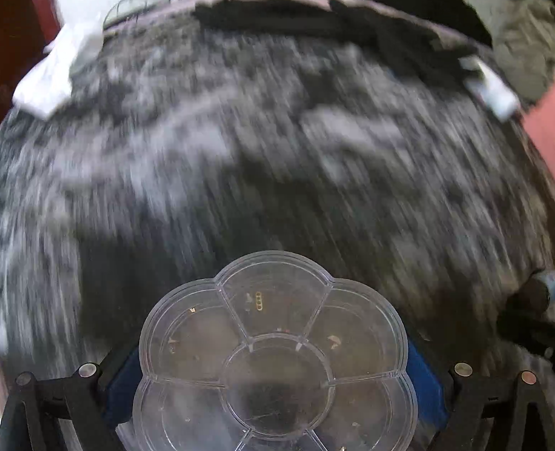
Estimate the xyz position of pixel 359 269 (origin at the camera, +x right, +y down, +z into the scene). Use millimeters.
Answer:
(59, 31, 150)

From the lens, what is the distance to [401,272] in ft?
0.488

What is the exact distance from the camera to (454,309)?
0.434 feet

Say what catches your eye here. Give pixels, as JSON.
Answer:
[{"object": "clear flower-shaped compartment tray", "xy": [207, 352]}]

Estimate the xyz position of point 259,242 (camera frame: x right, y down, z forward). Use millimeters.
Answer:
(-13, 12, 157)

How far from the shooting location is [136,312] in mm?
127

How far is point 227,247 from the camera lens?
6.08 inches

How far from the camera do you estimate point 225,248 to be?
154mm

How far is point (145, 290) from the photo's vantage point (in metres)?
0.136

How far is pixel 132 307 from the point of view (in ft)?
0.425

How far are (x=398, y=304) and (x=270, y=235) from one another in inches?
4.23

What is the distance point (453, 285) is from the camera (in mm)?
143
